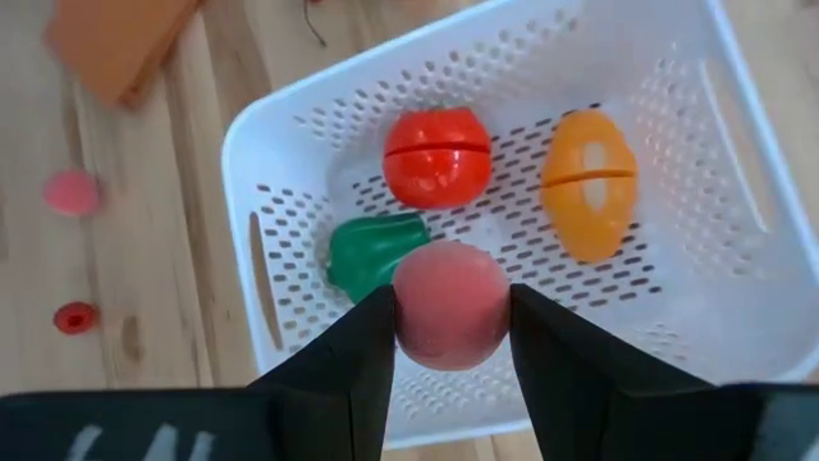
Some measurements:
Prompt: Tell me if the red tomato-like ball would slide into a 0.9 in opening without touching the sides. (yes/no)
Response: No.

